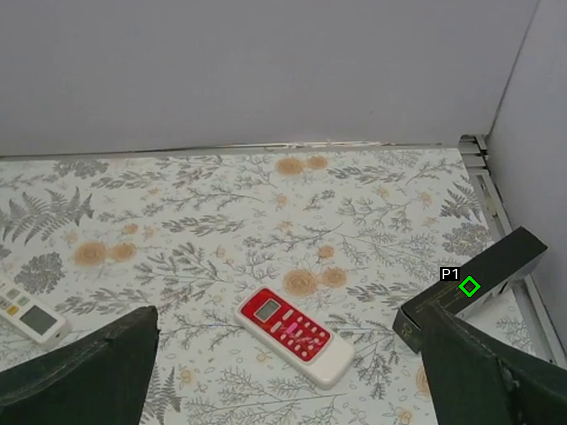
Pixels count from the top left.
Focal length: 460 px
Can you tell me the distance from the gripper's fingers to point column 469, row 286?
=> 37.6cm
